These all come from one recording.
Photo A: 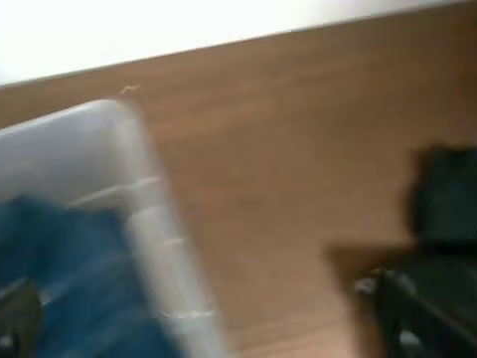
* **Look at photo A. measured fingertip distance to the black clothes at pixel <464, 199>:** 41 centimeters
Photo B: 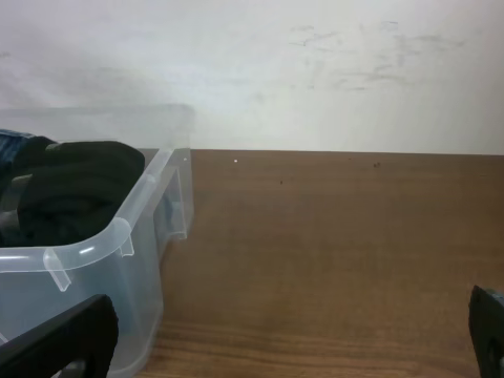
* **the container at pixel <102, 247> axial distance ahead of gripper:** 8 centimeters
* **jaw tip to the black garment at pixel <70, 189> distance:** 24 centimeters
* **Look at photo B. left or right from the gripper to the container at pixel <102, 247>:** left
